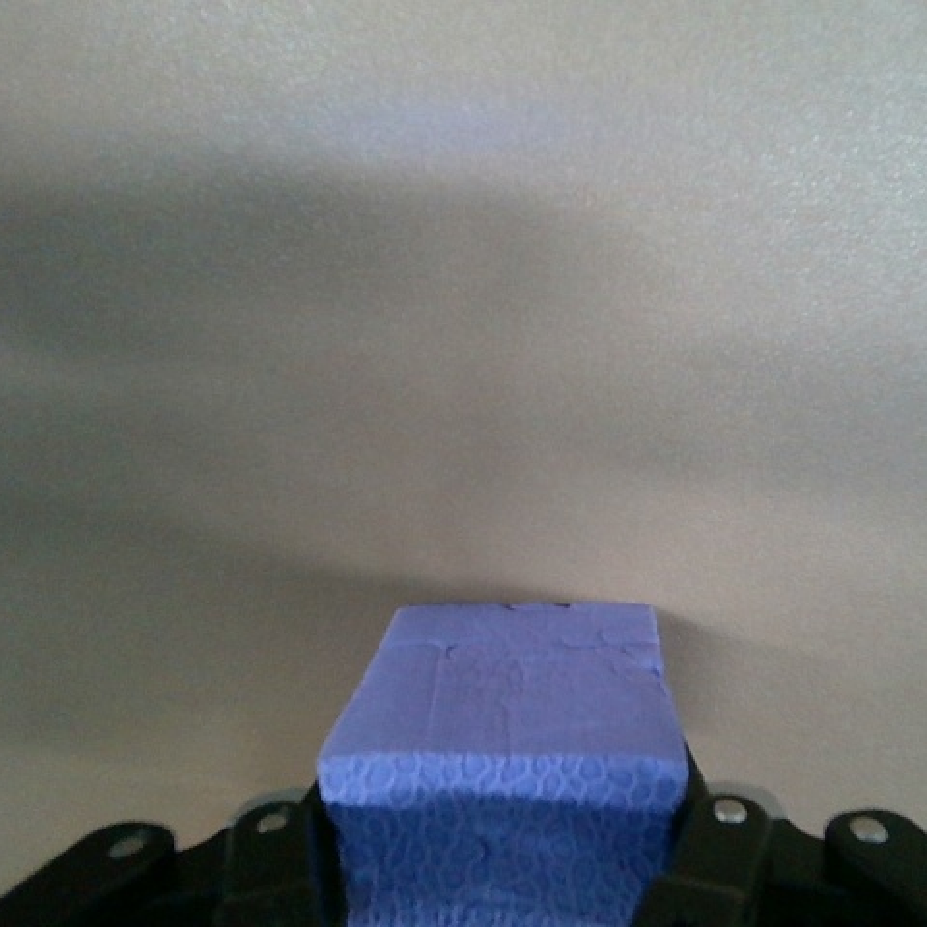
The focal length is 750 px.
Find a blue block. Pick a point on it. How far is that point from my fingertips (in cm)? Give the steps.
Where the fingertips would meet: at (519, 738), depth ≈ 16.4 cm
Blue block: at (506, 767), depth ≈ 11.1 cm
Forward = object depth - fingertip depth = 11.1 - 16.4 = -5.3 cm
Right of the fingertips ≈ 0.2 cm
Down from the fingertips ≈ -1.5 cm
Distance = √(forward² + right² + down²) = √((-5.3)² + 0.2² + (-1.5)²) = 5.5 cm
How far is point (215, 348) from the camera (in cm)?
15.4
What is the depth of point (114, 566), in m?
0.171
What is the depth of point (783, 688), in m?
0.174
